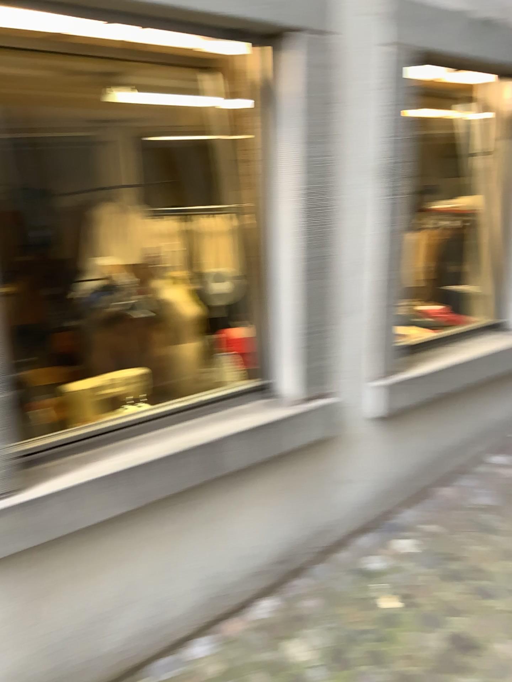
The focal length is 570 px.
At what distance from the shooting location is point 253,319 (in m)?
1.89

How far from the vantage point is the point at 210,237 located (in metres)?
2.03

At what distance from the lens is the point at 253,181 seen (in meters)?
1.77

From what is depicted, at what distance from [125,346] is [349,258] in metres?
1.99

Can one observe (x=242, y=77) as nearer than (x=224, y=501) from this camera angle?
Yes

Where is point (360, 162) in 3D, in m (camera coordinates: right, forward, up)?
(0.37, 1.99, 0.60)

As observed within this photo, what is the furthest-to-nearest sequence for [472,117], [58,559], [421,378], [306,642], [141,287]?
[141,287], [472,117], [421,378], [306,642], [58,559]

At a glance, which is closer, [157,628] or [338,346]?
[157,628]

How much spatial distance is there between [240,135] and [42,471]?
1188mm

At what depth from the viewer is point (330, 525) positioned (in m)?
2.26

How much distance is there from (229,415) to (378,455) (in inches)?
32.6

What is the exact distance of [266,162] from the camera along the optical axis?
5.76 feet

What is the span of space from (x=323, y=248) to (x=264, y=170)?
0.37 m

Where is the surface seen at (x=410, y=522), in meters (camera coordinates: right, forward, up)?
(0.63, 2.29, -0.76)

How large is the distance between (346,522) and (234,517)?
1.93 feet

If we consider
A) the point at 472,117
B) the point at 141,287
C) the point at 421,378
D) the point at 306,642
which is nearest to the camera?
the point at 306,642

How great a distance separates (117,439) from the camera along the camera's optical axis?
1.70 m

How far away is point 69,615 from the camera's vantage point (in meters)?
1.60

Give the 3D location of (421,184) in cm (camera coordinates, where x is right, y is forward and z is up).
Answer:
(85, 289, 76)

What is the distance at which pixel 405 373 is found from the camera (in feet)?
7.79

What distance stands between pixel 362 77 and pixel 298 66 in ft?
0.99

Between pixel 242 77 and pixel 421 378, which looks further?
pixel 421 378

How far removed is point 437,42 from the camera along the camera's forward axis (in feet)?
7.04
